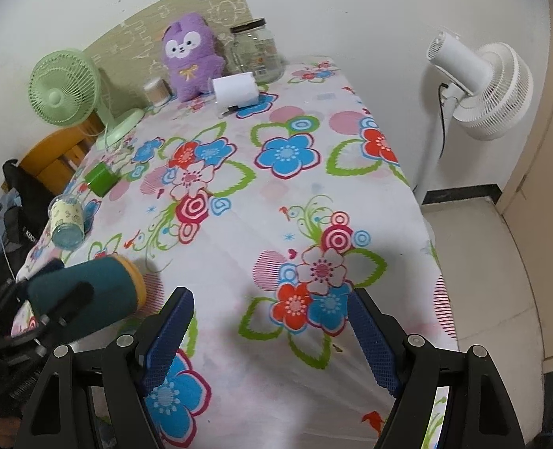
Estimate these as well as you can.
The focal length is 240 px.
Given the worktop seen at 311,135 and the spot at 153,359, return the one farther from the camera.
The worktop seen at 311,135 is more distant.
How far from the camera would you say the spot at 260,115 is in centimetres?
The camera is 36.0 cm from the spot at 260,115.
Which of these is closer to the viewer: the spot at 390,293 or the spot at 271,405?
The spot at 271,405 sits closer.
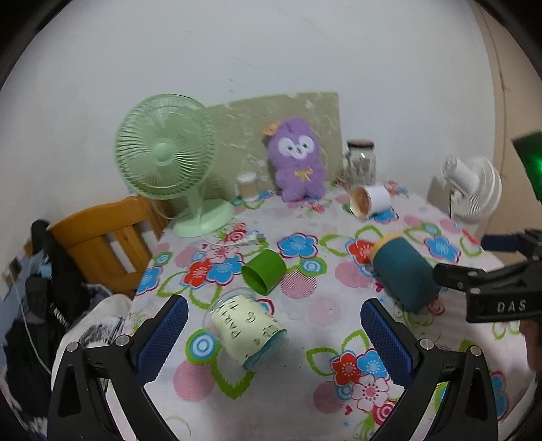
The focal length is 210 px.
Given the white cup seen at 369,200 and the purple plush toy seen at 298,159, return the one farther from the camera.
The purple plush toy is more distant.
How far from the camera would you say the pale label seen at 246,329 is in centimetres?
The camera is 18.2 cm from the pale label seen at 246,329.
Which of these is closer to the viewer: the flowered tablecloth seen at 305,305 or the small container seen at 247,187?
The flowered tablecloth sits closer.
